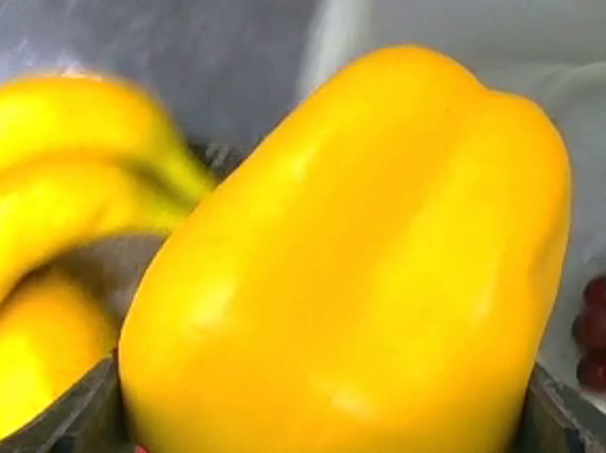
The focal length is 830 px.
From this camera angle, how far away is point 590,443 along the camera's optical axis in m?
0.100

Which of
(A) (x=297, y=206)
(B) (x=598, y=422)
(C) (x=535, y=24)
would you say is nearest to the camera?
(B) (x=598, y=422)

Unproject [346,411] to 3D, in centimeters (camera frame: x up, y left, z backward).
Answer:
(-2.7, -0.6, -11.9)

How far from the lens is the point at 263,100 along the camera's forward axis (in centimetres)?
39.9

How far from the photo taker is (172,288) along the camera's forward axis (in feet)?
0.417

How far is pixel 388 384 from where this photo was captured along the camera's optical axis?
12.0 centimetres

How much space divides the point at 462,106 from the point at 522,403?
5.1 centimetres

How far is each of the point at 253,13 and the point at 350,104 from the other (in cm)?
27.5

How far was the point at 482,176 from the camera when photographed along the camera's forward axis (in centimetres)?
13.6

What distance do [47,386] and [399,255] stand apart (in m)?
0.228

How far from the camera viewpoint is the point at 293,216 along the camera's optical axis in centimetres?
12.9

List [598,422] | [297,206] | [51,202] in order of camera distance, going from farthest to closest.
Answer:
[51,202] → [297,206] → [598,422]

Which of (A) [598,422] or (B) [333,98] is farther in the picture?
(B) [333,98]

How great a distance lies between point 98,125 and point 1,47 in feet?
0.342

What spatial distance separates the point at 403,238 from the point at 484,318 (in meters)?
0.018

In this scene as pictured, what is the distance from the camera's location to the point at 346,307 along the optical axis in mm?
125

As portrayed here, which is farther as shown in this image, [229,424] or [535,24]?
[535,24]

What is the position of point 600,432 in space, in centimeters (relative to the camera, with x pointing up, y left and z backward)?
(-2.7, -3.8, -10.4)

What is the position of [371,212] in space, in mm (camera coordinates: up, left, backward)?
(2, -11, -132)

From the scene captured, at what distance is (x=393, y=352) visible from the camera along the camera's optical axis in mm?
122

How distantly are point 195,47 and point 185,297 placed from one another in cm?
29.2

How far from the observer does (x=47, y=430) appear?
4.31 inches

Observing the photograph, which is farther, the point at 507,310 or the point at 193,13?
the point at 193,13
